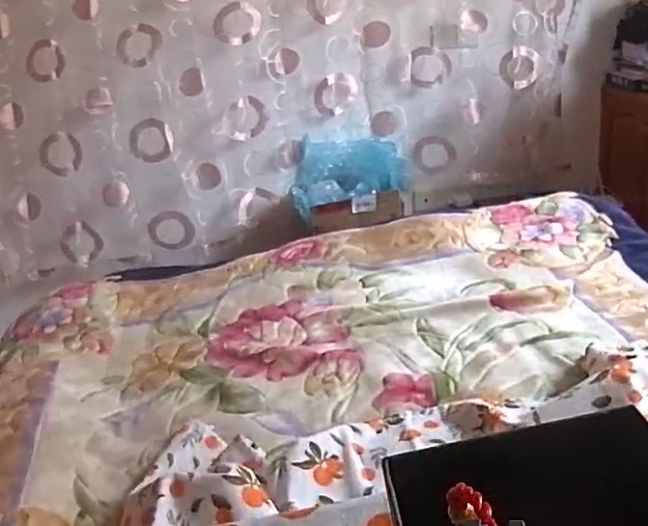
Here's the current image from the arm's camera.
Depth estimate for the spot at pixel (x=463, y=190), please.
2110 millimetres
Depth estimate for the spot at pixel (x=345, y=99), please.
2011 millimetres
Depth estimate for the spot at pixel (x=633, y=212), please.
1978 millimetres
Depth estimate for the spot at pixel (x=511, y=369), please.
850 millimetres
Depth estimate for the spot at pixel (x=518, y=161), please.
2093 millimetres
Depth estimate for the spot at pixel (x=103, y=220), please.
1997 millimetres
